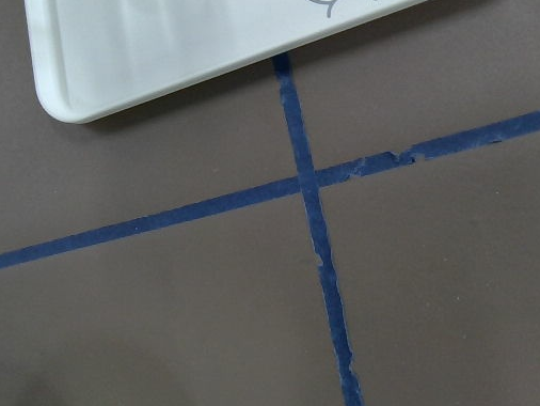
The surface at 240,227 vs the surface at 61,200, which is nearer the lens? surface at 240,227
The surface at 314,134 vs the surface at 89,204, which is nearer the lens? surface at 314,134
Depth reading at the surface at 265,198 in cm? 28.7
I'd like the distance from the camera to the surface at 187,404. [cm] 28.9
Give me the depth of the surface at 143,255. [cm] 31.0
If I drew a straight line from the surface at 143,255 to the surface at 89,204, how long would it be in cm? 5.4
